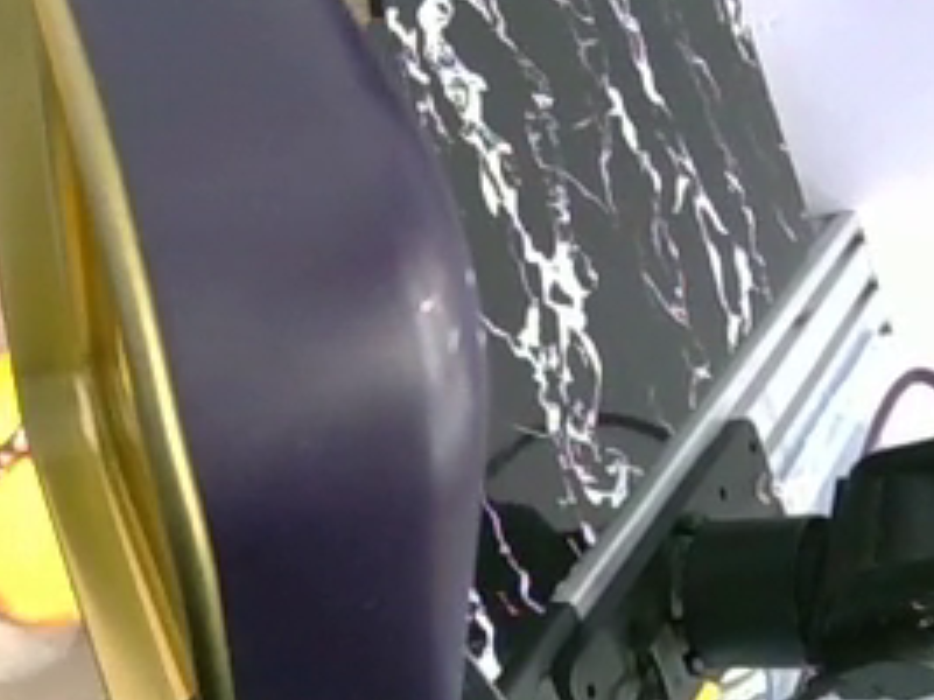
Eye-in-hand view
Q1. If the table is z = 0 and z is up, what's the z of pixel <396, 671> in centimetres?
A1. 24.6 cm.

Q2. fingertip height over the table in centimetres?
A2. 19.4 cm.

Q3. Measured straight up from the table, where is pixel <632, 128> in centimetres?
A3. 0.0 cm.

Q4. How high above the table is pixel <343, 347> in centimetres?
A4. 25.3 cm.

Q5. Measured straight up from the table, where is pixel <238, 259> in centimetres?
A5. 25.0 cm.

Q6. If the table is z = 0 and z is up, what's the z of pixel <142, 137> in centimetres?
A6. 24.6 cm.

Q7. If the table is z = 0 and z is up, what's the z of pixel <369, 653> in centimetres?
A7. 24.6 cm.

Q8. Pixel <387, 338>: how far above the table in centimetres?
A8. 25.4 cm.

